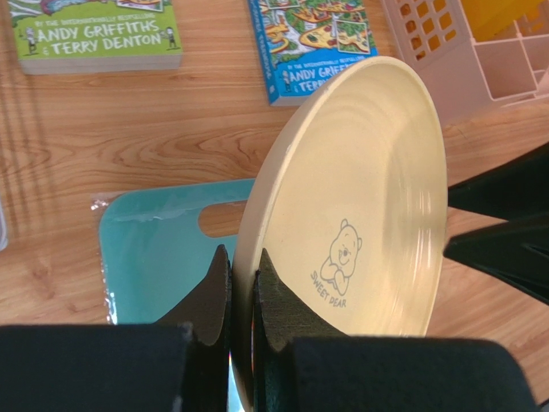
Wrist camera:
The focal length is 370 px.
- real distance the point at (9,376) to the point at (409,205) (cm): 23
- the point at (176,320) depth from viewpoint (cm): 8
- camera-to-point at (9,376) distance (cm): 3
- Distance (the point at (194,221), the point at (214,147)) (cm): 7
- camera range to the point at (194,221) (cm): 33
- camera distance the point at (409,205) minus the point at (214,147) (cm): -12
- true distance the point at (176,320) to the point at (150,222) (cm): 25
